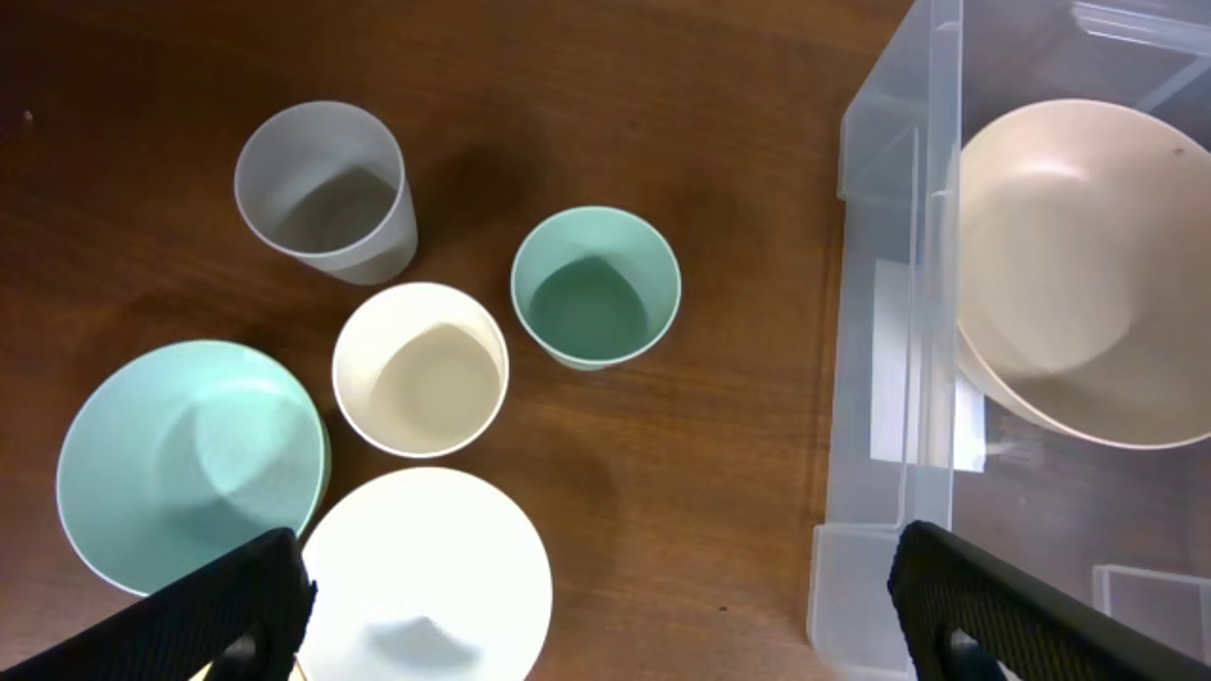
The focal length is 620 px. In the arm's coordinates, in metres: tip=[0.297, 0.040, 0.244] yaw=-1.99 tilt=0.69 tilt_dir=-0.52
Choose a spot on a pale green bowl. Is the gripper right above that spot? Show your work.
Pale green bowl: at (195, 445)
Going straight down, the gripper lands at: (568, 504)
Error right in the image ≈ -0.202 m
Error up in the image ≈ 0.029 m
Image right, in the arm's axes = (cos(yaw), sin(yaw)) = (cos(-1.99), sin(-1.99)) = (-0.407, -0.913)
Image up, in the arm's axes = (-sin(yaw), cos(yaw)) = (0.913, -0.407)
Move = error right * image right + error up * image up = -0.202 * (-0.407, -0.913) + 0.029 * (0.913, -0.407) = (0.109, 0.173) m
Goal = tip + move = (0.297, 0.040) + (0.109, 0.173) = (0.406, 0.213) m
Length of the move = sqrt(0.109^2 + 0.173^2) = 0.204 m
Lined up (within 0.02 m)? 0.204 >= 0.02, so no
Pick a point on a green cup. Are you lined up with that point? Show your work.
Green cup: at (595, 265)
Going straight down, the gripper lands at: (568, 504)
Error right in the image ≈ 0.012 m
Error up in the image ≈ 0.133 m
Image right, in the arm's axes = (cos(yaw), sin(yaw)) = (cos(-1.99), sin(-1.99)) = (-0.407, -0.913)
Image up, in the arm's axes = (-sin(yaw), cos(yaw)) = (0.913, -0.407)
Move = error right * image right + error up * image up = 0.012 * (-0.407, -0.913) + 0.133 * (0.913, -0.407) = (0.117, -0.065) m
Goal = tip + move = (0.297, 0.040) + (0.117, -0.065) = (0.414, -0.025) m
Length of the move = sqrt(0.117^2 + (-0.065)^2) = 0.134 m
Lined up (within 0.02 m)? 0.134 >= 0.02, so no
